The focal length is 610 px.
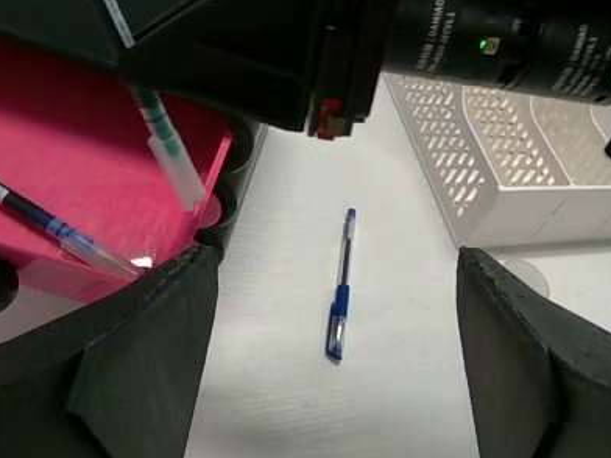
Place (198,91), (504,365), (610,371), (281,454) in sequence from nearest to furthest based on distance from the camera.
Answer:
(610,371) < (504,365) < (198,91) < (281,454)

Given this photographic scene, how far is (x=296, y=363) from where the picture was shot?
1.531ft

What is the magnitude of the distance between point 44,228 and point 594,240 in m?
0.535

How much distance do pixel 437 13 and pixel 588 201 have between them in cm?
41.3

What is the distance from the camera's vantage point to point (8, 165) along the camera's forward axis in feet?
1.165

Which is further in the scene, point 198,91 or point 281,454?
point 281,454

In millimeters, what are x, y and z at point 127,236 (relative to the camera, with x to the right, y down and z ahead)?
(-99, 3, 350)

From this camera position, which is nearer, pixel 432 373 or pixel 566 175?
pixel 432 373

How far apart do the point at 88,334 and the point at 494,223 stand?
0.502 m

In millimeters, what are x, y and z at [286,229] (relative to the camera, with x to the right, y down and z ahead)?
(-16, 0, 538)

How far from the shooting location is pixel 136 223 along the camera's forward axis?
35.5 centimetres

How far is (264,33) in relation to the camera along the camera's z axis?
0.763ft

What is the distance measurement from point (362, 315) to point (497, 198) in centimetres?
15.4

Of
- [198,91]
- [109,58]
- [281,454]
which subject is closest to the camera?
[198,91]

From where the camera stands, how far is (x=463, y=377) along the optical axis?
494mm

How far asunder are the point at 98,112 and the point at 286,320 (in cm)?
21.1

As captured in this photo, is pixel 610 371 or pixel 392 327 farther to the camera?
pixel 392 327

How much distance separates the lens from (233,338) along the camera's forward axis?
46.6 centimetres

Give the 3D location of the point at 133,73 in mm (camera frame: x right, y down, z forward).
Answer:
(-70, -63, 251)

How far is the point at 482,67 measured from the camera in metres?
0.228

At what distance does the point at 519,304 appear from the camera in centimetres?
10.2

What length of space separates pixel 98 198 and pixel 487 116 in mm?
496

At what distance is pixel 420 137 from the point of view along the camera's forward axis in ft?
2.084
